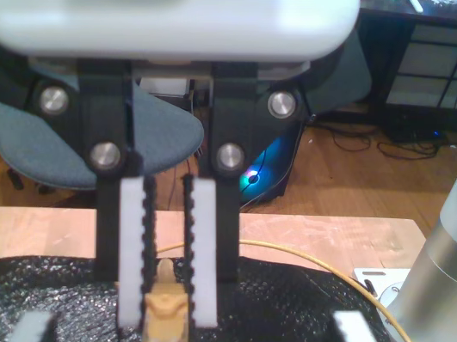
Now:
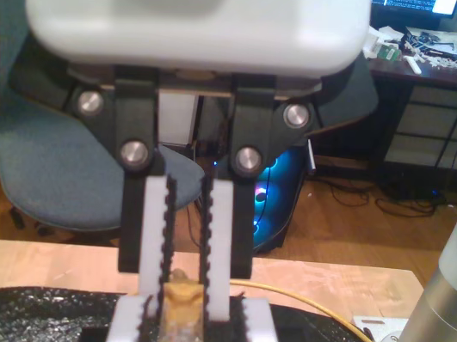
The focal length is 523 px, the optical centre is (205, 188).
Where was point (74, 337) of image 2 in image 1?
[74, 305]
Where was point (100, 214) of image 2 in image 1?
hidden
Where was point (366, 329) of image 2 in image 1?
[367, 281]
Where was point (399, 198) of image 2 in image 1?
[401, 140]
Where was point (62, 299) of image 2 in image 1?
[60, 267]
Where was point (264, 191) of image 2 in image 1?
hidden
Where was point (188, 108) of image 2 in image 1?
hidden
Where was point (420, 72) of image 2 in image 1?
[422, 10]
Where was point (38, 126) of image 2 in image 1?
hidden
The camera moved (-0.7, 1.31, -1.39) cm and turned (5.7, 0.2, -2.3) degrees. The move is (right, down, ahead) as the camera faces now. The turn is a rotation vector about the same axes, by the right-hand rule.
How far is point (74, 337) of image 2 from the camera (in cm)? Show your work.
In image 1: (74, 305)
Lens distortion: small
With the camera's turn undone = (74, 305) rotated by (-5.7, -0.2, 2.3) degrees = (63, 356)
Disparity in y = 356 − 337 = 19 px
Pixels from centre = 356 − 188 = 168 px
Depth = (focal length × move down − pixels from centre × move ahead) / disparity = (523 × 1.31 − 168 × (-1.39)) / 19 = (685.13 − (-233.52)) / 19 = 918.65 / 19 = 48.4 cm
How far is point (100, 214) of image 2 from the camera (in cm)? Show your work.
In image 1: hidden, so can't triangulate
Depth by eye ≈ 124.5 cm
